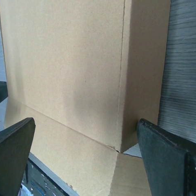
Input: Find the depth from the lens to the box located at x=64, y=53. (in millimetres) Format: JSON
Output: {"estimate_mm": 171}
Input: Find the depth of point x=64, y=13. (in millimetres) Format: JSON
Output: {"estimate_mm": 160}
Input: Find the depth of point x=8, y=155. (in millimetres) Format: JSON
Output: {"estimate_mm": 98}
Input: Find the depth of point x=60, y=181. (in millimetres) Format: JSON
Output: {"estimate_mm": 365}
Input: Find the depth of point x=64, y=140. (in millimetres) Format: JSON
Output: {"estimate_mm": 189}
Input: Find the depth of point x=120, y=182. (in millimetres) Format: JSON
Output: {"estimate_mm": 144}
